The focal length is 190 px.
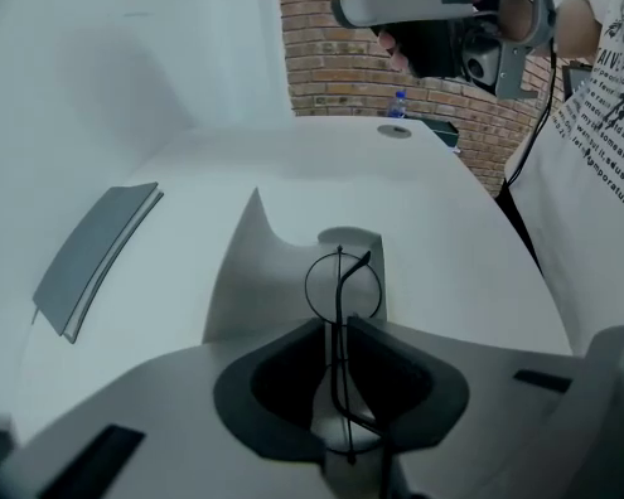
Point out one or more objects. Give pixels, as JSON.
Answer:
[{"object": "open grey glasses case", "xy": [271, 272]}]

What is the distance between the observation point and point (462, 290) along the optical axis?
125 mm

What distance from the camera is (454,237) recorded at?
15.4 cm

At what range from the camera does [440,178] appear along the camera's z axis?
21.0 centimetres

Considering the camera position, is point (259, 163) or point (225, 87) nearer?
point (259, 163)

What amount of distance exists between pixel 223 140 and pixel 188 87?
286 mm

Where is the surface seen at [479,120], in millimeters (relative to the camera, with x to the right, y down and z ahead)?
(932, -709, 674)

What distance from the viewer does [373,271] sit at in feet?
0.487

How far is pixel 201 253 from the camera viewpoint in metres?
0.173

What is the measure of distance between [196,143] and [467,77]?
462 mm

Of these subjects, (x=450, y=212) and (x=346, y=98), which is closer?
(x=450, y=212)

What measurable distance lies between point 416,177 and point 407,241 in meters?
0.114

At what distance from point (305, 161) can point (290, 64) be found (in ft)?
2.612

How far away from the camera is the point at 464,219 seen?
165 mm

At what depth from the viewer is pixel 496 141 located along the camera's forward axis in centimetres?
74.3

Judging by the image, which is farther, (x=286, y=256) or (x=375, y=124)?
(x=375, y=124)

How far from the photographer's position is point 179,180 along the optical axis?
0.841ft

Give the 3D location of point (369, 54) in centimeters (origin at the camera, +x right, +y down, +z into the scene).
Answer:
(23.1, -85.0, 55.5)
